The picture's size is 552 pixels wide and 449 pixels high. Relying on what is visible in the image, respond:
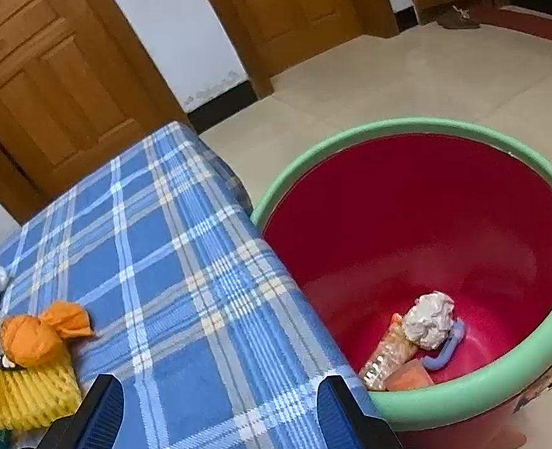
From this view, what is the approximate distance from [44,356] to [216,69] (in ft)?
5.721

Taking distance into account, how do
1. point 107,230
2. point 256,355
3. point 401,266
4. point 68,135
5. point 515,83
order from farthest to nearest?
point 68,135 > point 515,83 > point 401,266 > point 107,230 > point 256,355

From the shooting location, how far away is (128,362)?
0.203m

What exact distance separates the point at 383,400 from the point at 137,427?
0.123 metres

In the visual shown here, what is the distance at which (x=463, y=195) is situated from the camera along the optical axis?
1.033ft

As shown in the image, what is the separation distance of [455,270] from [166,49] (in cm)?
159.8

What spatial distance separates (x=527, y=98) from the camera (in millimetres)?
1194

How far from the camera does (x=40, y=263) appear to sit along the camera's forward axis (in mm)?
338

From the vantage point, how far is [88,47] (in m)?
1.574

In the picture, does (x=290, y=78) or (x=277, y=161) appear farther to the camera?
(x=290, y=78)

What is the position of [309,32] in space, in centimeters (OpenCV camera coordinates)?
(21.8, -111.2, 203.0)

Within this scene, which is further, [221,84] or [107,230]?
[221,84]

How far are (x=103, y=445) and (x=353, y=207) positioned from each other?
0.995ft

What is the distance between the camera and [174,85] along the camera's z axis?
66.05 inches

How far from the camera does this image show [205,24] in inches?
62.53

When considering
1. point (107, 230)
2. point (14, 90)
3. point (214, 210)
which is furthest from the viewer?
point (14, 90)

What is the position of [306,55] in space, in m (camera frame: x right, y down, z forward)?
(0.199, -0.985, 2.091)

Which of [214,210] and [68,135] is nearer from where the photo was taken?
[214,210]

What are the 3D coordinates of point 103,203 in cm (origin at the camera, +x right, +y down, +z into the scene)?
(-17.8, -2.5, 37.4)

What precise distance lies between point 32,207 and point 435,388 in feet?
6.652

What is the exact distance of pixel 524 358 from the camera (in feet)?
0.449

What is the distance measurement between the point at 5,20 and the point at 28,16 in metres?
0.123

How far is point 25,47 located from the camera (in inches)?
56.96
